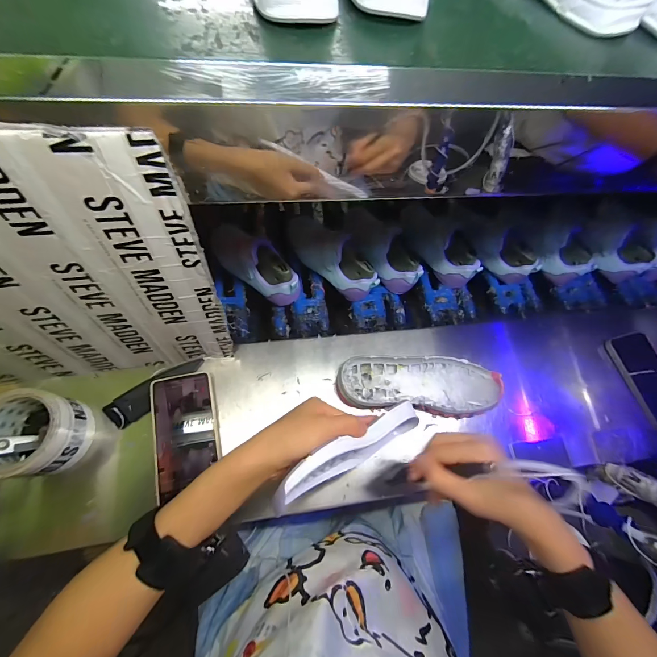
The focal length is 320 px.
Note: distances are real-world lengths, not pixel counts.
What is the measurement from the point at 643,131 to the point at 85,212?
0.972m

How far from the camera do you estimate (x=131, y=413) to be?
43.5 cm

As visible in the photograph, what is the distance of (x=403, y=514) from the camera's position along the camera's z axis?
52.9cm

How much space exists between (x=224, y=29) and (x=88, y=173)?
15.0 centimetres

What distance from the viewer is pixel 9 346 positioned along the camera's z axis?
372 millimetres

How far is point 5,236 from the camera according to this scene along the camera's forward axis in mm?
254

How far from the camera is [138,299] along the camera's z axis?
13.31 inches

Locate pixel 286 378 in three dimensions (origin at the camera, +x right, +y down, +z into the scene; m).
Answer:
(-0.063, 0.076, 0.483)

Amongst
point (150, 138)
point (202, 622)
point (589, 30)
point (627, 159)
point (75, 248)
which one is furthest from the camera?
point (627, 159)

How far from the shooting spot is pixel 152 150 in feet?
0.710

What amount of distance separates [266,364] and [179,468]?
0.579 ft

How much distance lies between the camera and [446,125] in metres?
0.581

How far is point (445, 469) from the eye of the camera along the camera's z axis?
30.9 cm

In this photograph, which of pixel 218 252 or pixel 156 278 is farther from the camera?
pixel 218 252

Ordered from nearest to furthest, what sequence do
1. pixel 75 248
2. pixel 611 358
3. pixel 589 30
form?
pixel 75 248, pixel 589 30, pixel 611 358

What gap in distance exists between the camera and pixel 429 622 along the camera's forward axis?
15.10 inches

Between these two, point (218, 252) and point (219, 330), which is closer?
point (219, 330)

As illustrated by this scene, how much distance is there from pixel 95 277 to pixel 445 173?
729 millimetres

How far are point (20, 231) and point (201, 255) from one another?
0.434 feet

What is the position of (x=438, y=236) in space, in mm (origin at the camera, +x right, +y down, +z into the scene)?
(199, -166, 576)

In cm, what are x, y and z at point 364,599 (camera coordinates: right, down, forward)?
(3.9, 29.0, 34.1)

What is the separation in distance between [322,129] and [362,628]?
0.816m

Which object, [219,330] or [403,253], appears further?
[403,253]
